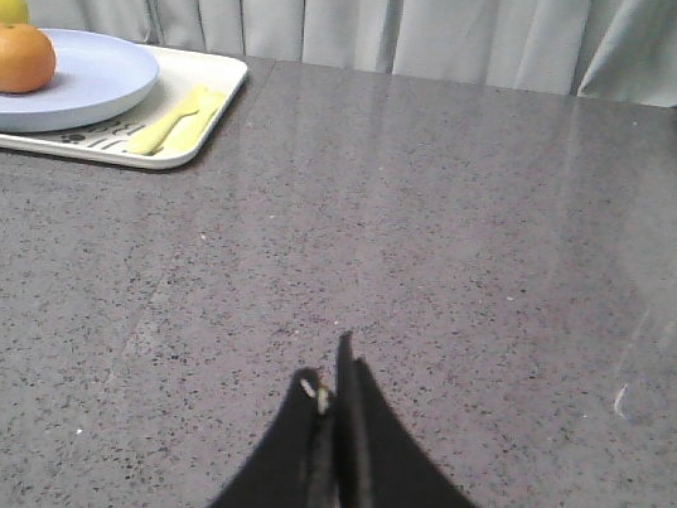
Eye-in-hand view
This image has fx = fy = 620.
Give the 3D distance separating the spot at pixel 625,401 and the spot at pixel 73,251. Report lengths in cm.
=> 34.4 cm
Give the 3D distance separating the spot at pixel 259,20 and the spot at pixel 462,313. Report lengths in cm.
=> 50.2 cm
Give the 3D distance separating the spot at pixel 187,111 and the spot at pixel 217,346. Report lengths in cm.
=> 31.6 cm
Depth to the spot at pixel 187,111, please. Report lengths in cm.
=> 59.0 cm
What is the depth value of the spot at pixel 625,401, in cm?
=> 35.0 cm
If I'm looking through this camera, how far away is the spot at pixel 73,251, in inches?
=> 15.8 in
